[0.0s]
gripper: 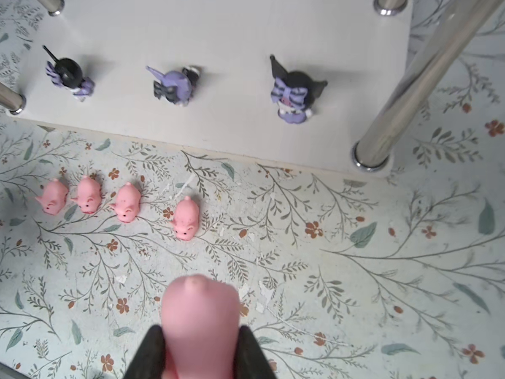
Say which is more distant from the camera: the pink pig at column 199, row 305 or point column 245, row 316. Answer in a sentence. Of the two, the pink pig at column 199, row 305 and point column 245, row 316, the farther is point column 245, row 316.
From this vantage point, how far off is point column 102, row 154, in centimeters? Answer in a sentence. The photo places point column 102, row 154 at a depth of 39.4 cm.
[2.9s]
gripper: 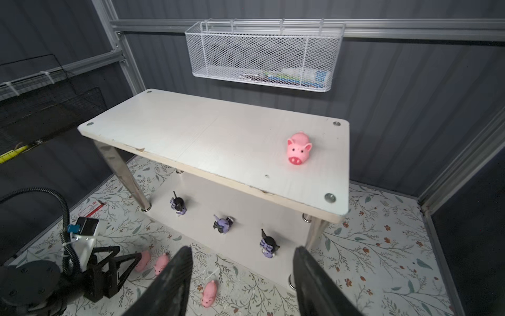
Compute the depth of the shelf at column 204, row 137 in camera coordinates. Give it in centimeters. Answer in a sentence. The camera depth at the shelf at column 204, row 137 is 30.7 cm.
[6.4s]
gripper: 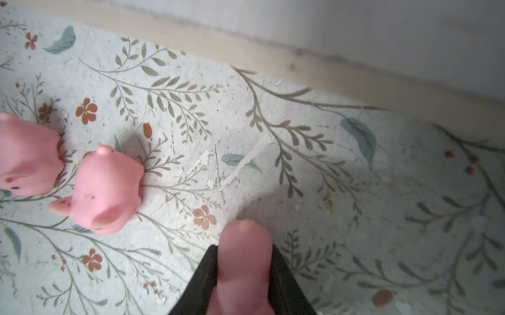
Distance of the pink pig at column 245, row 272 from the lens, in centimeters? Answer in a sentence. The z-distance from the camera to the pink pig at column 245, row 272 is 7.7 cm.
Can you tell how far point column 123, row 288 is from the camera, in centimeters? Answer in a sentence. From the look of it, point column 123, row 288 is 11.8 cm from the camera.
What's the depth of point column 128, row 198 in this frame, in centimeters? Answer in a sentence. Point column 128, row 198 appears at a camera distance of 9.9 cm.
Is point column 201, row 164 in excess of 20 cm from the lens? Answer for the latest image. no
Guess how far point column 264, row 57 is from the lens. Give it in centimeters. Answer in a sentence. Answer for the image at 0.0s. The distance from the camera to point column 264, row 57 is 32.1 cm.
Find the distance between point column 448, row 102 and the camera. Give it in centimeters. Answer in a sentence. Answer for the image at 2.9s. Point column 448, row 102 sits 43.5 cm from the camera.
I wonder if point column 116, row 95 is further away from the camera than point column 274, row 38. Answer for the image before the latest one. yes
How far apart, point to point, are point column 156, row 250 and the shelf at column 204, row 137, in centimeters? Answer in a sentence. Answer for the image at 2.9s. The Euclidean distance from point column 156, row 250 to the shelf at column 204, row 137 measures 40.6 cm.
